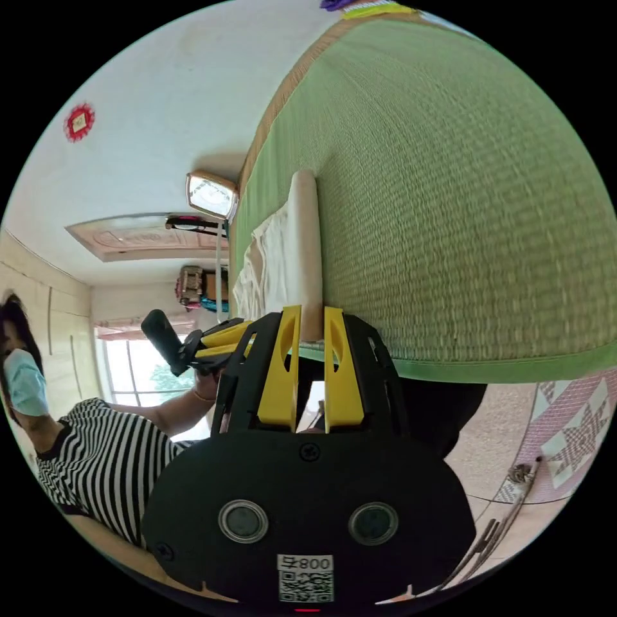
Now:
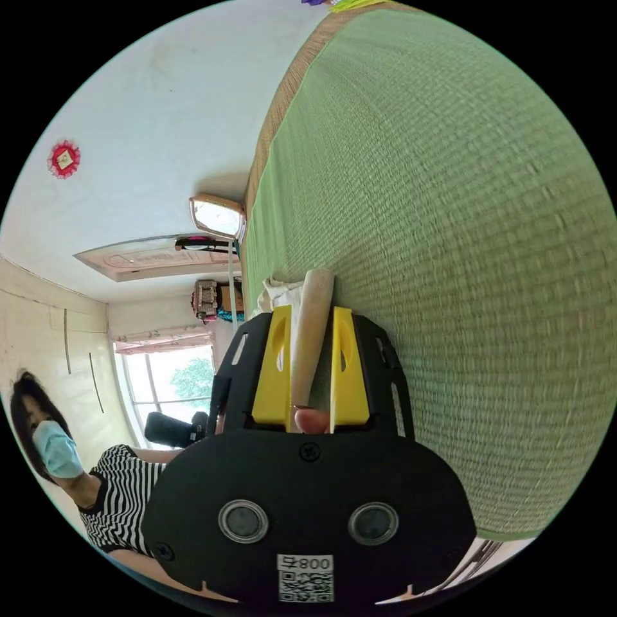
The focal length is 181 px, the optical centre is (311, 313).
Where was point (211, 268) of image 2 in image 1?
[198, 253]
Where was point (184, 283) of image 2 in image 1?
[170, 268]
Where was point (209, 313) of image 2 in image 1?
[192, 300]
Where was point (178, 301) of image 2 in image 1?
[162, 287]
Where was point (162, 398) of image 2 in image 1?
[141, 388]
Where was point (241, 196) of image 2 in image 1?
[236, 176]
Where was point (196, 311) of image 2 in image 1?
[180, 297]
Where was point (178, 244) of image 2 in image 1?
[169, 223]
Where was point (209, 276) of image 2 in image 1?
[195, 261]
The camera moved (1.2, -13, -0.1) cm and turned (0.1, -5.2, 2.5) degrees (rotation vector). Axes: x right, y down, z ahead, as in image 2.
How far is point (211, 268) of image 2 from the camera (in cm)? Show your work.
Same point in image 1: (198, 253)
Lens distortion: too large to triangulate
Depth ≈ 236.9 cm
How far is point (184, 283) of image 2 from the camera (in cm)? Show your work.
Same point in image 1: (170, 268)
Lens distortion: too large to triangulate
Depth ≈ 257.8 cm
